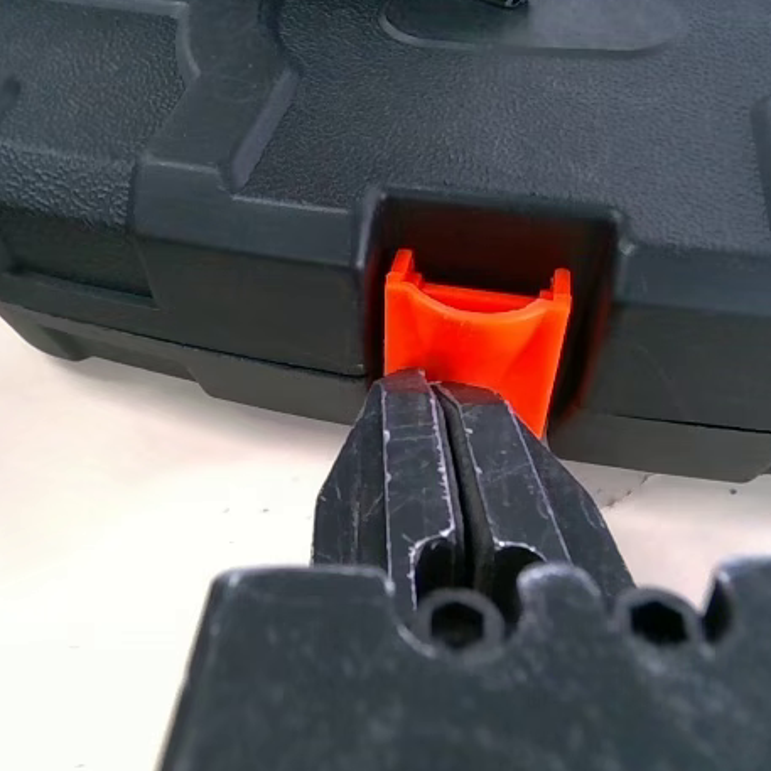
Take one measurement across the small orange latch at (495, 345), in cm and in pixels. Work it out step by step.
Physical size ≈ 2.8 cm
Edges: (383, 331), (560, 354)
Apparent size = √((560 - 383)² + (354 - 331)²) = 178 px
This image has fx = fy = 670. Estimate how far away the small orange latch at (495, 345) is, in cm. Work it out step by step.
Depth = focal length · physical size / apparent size = 670 · 2.8 / 178 = 10.5 cm
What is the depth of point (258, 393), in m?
0.145
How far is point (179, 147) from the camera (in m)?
0.110
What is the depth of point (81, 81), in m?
0.126
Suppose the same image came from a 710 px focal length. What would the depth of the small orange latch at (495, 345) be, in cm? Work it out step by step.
Depth = focal length · physical size / apparent size = 710 · 2.8 / 178 = 11.2 cm
